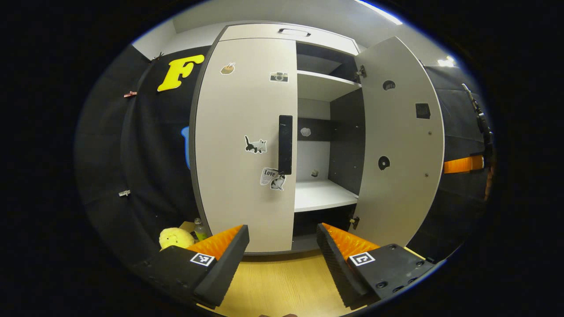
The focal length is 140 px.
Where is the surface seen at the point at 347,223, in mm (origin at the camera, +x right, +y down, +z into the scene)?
(269, 285, 479)

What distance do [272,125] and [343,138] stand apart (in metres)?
0.345

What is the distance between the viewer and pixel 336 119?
0.556 metres

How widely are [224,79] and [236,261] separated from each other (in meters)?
0.396

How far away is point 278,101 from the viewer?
30.8 centimetres

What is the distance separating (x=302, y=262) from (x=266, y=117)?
0.629 meters

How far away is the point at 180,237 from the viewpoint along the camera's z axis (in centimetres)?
40.3

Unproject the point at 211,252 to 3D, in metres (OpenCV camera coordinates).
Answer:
(-0.056, 0.082, 0.080)

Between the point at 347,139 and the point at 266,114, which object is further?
the point at 347,139

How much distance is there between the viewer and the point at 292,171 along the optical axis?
33.7 centimetres

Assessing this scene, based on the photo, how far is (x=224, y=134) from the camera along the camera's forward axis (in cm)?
30.1

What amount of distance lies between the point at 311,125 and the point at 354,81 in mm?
289

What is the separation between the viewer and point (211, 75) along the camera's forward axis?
26.6cm

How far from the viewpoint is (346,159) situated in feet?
1.691

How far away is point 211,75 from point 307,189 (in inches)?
21.24

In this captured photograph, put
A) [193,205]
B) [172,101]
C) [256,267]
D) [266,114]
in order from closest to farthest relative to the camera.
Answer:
1. [266,114]
2. [256,267]
3. [172,101]
4. [193,205]

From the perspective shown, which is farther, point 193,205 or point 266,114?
point 193,205

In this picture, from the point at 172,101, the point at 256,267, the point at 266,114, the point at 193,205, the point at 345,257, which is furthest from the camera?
the point at 193,205

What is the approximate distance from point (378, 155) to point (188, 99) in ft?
2.866

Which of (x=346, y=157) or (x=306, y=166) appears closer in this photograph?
(x=346, y=157)

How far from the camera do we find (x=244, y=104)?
297 mm

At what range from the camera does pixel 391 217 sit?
0.264 meters

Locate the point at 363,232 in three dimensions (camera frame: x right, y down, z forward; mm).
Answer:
(283, 280, 368)
